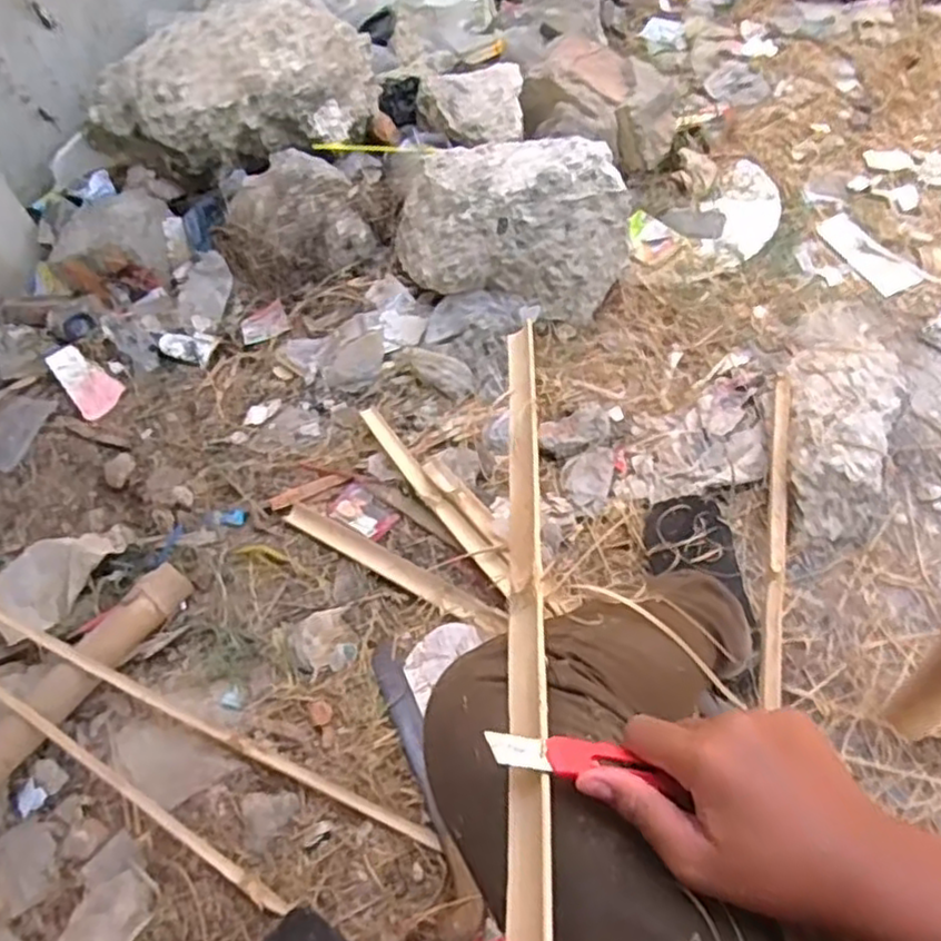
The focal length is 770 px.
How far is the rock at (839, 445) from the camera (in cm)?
96.3
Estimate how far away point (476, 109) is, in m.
1.27
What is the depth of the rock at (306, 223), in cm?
123.6
